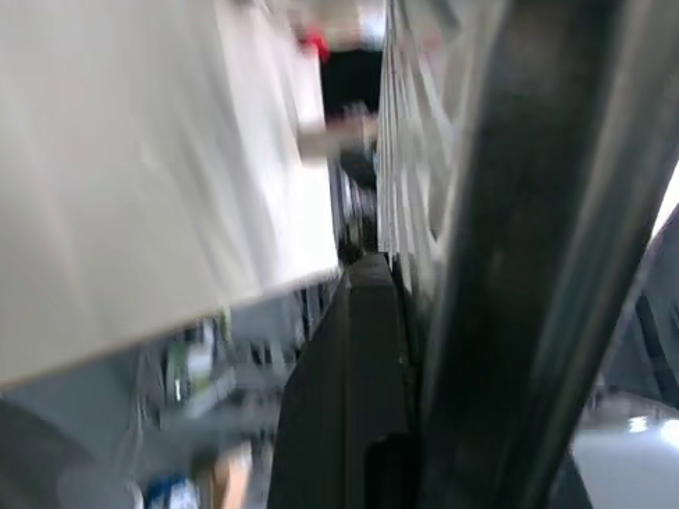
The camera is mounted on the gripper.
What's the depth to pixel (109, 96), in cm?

Roughly 18.2 cm

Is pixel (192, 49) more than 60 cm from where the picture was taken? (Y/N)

N

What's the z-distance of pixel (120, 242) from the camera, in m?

Roughly 0.185 m

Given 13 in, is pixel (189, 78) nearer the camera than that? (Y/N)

Y

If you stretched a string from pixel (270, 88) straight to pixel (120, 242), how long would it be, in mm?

Roughly 235 mm

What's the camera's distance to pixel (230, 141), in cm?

Roughly 30.0 cm

